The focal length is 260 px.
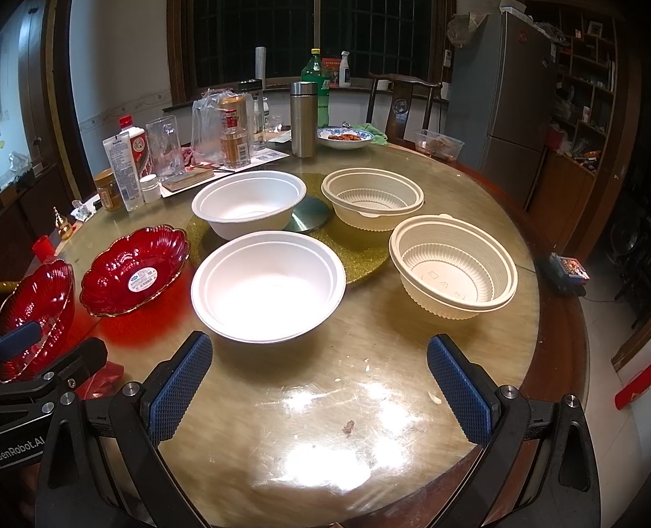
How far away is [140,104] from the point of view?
3.732ft

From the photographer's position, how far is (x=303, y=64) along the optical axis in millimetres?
1310

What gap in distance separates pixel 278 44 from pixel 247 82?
1148 millimetres

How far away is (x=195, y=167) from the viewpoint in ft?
1.876

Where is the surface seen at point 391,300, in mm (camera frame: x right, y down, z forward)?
(78, 43, 302)

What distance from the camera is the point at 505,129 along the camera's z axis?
1.076m

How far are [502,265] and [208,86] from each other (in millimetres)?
1840

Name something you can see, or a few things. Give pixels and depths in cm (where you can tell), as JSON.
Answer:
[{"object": "steel flask", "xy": [304, 119], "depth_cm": 53.6}, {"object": "food dish", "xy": [344, 138], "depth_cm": 67.4}, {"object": "round glass-topped table", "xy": [322, 433]}, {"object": "gold turntable", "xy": [364, 259], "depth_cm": 32.3}]

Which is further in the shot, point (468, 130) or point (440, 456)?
point (468, 130)

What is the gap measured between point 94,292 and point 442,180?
727mm

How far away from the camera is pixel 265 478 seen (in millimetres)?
153

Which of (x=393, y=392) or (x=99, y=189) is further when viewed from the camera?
(x=99, y=189)

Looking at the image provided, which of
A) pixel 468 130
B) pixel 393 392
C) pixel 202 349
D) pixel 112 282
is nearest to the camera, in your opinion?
pixel 202 349

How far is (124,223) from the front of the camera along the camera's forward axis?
16.55 inches

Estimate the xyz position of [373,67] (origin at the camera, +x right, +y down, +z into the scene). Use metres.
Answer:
(0.346, -1.381, 1.442)

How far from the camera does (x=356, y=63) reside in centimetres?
137.7

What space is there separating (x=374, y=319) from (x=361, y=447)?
13.9cm

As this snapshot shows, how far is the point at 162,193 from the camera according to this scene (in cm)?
44.5
